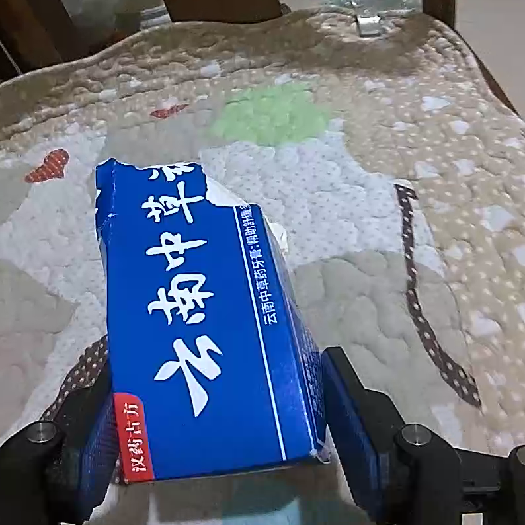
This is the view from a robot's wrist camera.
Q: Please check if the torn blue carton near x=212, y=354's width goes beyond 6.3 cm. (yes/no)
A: No
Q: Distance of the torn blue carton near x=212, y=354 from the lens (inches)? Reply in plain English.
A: The depth of the torn blue carton near x=212, y=354 is 3.5 in.
